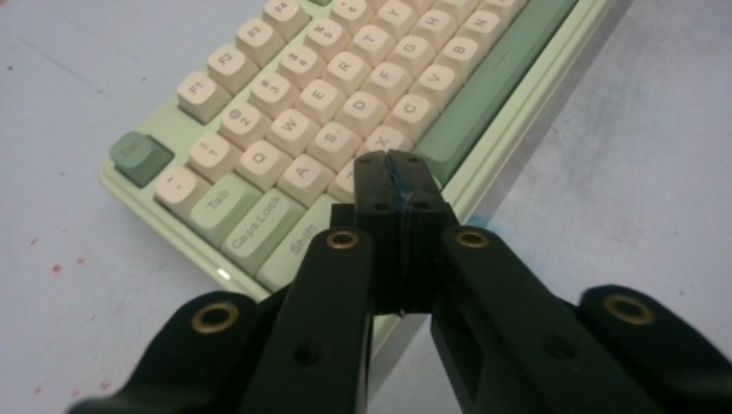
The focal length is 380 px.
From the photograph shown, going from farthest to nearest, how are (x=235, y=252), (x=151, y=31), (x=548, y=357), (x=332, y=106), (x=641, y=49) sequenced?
(x=151, y=31), (x=641, y=49), (x=332, y=106), (x=235, y=252), (x=548, y=357)

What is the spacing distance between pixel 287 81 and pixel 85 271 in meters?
0.131

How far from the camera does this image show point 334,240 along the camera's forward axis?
8.0cm

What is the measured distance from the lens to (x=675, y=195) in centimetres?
15.3

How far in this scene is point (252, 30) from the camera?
174 millimetres

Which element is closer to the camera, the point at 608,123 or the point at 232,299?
the point at 232,299

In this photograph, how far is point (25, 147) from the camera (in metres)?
0.217

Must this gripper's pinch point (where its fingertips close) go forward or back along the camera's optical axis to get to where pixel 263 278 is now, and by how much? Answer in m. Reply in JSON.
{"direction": "forward", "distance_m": 0.025}

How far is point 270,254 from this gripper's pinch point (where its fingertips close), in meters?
0.055

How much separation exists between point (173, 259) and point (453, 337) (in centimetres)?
14.2

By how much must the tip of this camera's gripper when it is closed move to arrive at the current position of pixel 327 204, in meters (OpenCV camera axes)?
(-0.019, 0.003, 0.032)

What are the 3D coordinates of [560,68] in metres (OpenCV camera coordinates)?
(0.086, -0.062, 0.165)

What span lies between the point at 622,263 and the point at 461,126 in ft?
0.268

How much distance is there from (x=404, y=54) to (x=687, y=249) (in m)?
0.138

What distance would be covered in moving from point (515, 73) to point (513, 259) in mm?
114

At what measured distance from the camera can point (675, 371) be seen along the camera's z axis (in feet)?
0.168

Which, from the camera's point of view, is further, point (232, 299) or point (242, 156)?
point (242, 156)

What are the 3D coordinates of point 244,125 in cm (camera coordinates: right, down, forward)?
(-5.1, -3.4, 15.6)

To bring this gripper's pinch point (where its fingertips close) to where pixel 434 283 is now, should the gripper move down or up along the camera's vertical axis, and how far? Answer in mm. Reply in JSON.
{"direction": "down", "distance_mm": 22}

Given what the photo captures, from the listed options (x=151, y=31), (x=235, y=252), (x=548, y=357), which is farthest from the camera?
(x=151, y=31)

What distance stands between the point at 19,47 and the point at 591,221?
1.204 ft

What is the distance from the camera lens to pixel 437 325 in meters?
0.086

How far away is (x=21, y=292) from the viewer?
0.175 m

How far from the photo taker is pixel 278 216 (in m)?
0.140

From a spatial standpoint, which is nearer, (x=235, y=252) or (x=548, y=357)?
(x=548, y=357)

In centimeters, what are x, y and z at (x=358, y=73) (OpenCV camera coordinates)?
(-0.4, -5.9, 16.4)

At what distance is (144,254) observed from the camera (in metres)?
0.176
